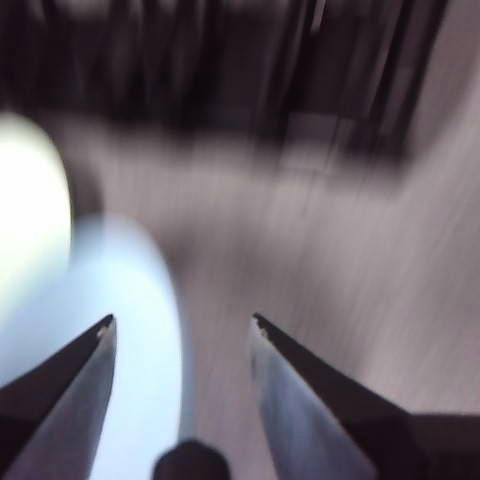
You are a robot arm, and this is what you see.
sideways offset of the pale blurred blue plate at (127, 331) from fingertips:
Left 3.9 cm
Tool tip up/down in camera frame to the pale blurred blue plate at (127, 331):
Down
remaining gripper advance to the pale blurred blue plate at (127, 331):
15.4 cm
